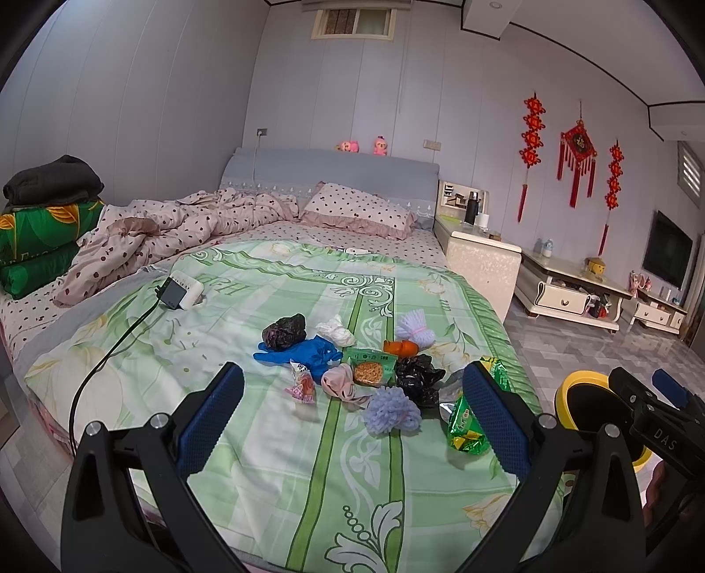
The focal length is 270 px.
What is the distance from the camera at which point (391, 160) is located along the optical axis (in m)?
2.198

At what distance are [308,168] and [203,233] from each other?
52.69 inches

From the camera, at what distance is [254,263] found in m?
0.859

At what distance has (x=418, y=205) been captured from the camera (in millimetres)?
2074

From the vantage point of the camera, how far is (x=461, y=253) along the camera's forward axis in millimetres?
1395

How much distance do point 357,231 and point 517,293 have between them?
1614mm

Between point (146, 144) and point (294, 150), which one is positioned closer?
point (146, 144)

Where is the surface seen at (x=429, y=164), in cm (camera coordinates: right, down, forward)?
(67.3, -108.2, 217.1)

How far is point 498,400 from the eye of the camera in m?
0.081

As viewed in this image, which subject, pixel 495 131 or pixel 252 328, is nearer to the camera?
pixel 252 328

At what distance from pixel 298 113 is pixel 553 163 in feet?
8.641

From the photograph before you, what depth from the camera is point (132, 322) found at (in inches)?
17.75

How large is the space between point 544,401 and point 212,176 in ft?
9.986

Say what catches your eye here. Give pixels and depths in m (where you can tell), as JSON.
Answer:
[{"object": "blue glove", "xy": [308, 352], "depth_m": 0.440}, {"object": "crumpled black bag", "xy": [417, 376], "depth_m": 0.398}, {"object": "bed", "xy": [273, 463], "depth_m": 0.247}, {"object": "pink wad", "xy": [341, 384], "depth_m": 0.367}, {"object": "lilac mesh puff", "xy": [392, 409]}, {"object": "noodle packet", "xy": [369, 367], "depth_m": 0.423}]

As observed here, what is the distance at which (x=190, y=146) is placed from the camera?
1753 millimetres

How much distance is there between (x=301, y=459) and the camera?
0.849ft

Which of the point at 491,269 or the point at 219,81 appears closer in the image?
the point at 491,269

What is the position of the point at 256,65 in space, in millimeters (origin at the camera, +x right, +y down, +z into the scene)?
(-1088, -2455, 2116)
